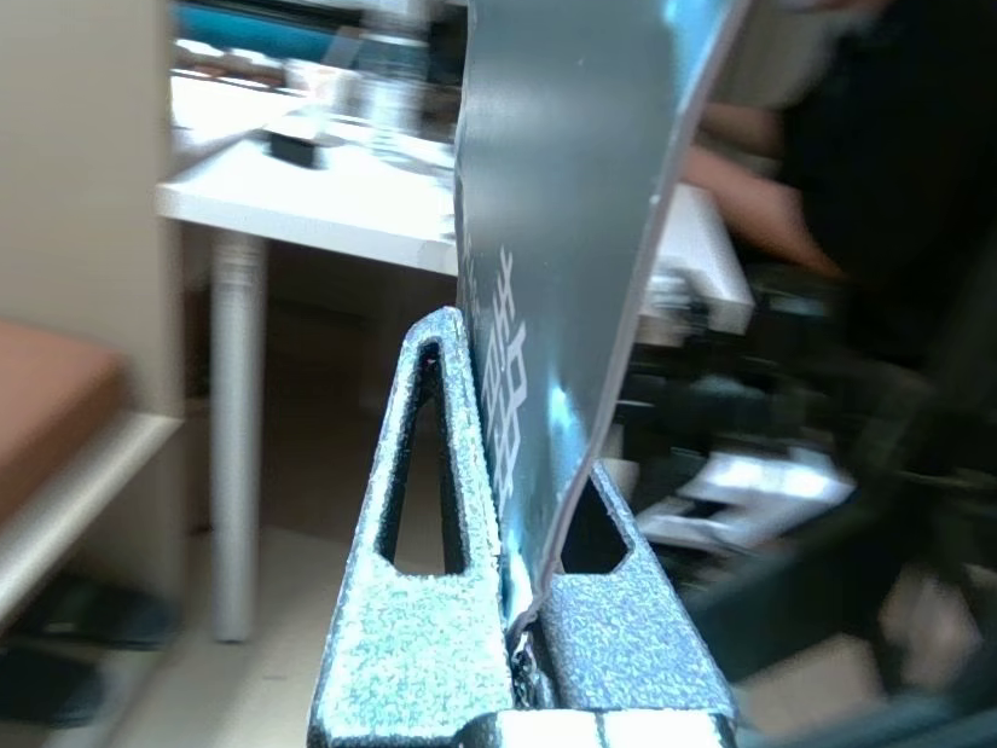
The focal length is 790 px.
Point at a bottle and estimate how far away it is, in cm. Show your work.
Position in the image: (394, 61)
Edges: (360, 63), (427, 63)
Size in the image = 427 - 360 = 67 px
Physical size ~ 8.8 cm
Distance from the camera = focal length * physical size / size in the image = 790 * 8.8 / 67 = 103.8 cm
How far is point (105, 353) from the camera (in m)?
0.930
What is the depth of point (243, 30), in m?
1.242
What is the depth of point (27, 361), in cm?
87.9
